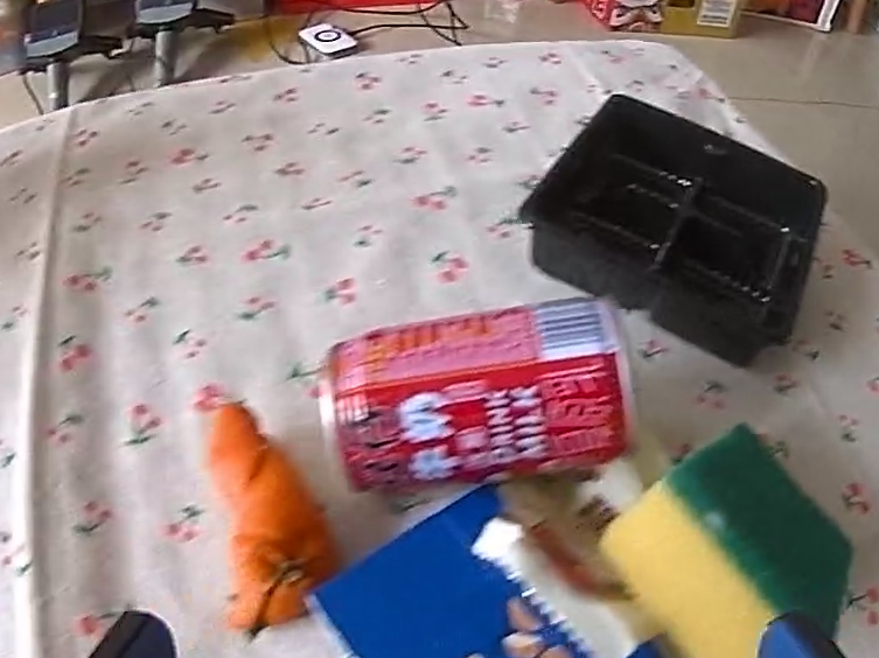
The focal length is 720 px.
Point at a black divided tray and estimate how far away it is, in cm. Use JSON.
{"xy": [676, 222], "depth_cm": 28.1}
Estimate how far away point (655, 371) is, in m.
0.270
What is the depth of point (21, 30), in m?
0.861
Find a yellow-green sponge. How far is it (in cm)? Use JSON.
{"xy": [728, 562], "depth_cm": 15.3}
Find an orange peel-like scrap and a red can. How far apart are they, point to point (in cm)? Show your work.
Orange peel-like scrap: pixel (266, 522), depth ≈ 20.4 cm
Red can: pixel (478, 412), depth ≈ 19.5 cm
Difference in the image plane ≈ 6.9 cm
Depth difference = 20.4 - 19.5 = 0.9 cm
Straight-line distance = sqrt(difference in the image plane^2 + depth difference^2) = sqrt(6.9^2 + 0.9^2) = 7.0 cm
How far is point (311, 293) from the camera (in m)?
0.279
